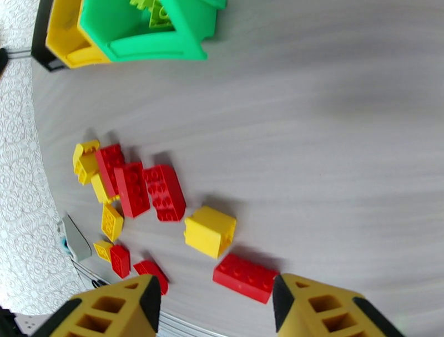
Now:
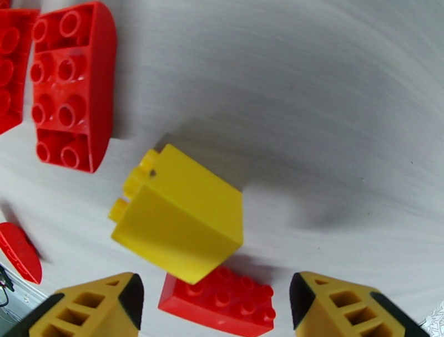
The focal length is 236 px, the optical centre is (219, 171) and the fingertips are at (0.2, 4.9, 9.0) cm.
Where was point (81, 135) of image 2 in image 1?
[171, 208]
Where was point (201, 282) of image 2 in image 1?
[225, 261]
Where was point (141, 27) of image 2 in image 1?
[181, 167]
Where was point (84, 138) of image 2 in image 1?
[172, 209]
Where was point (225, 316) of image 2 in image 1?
[240, 281]
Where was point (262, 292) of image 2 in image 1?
[265, 273]
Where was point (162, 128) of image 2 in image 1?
[201, 201]
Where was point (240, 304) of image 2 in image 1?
[247, 276]
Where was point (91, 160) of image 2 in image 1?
[177, 216]
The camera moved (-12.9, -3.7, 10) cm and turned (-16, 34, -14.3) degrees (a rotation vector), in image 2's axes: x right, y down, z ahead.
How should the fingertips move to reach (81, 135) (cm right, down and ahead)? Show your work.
Match in image 1: (171, 208)
Lens distortion: too large to triangulate
Depth ≈ 7.5 cm
Right of the camera ≈ -5.1 cm
Down from the camera ≈ -1.3 cm
From the fingertips = (right, down, depth) − fingertips = (-5.1, -1.3, 7.5) − (0.2, 4.9, 9.0) = (-5.3, -6.2, -1.5) cm
Between the fingers? no
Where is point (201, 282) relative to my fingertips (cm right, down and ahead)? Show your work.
Match in image 1: (225, 261)
Lens distortion: small
Corrected for the turn = (225, 261) rotated by (16, -34, 14.3) degrees = (55, 179)
Parallax in x = 55 − 201 = -146 px
Pixels from centre = 55 − 219 = -164 px
Depth = (focal length × move right − pixels from centre × move ahead) ÷ parallax = (236 × (-12.9) − (-164) × 10) ÷ (-146) = (-3044.4 − (-1640)) ÷ (-146) = -1404.4 ÷ (-146) = 9.6 cm
Right of the camera ≈ -0.8 cm
Down from the camera ≈ 5.0 cm
From the fingertips = (right, down, depth) − fingertips = (-0.8, 5.0, 9.6) − (0.2, 4.9, 9.0) = (-1.0, 0.1, 0.6) cm
Between the fingers? yes
